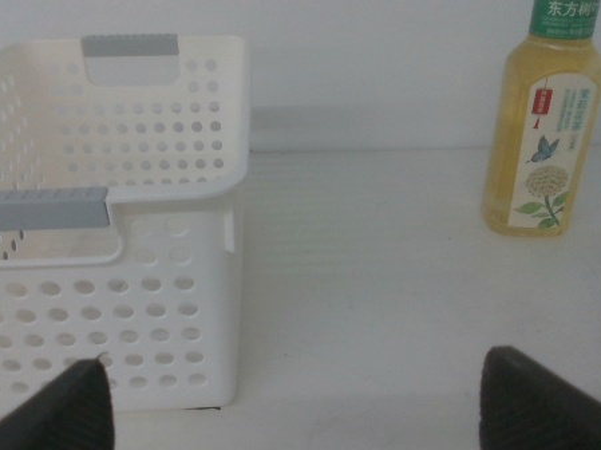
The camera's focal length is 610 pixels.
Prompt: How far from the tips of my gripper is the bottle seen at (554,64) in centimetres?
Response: Approx. 37.1 cm.

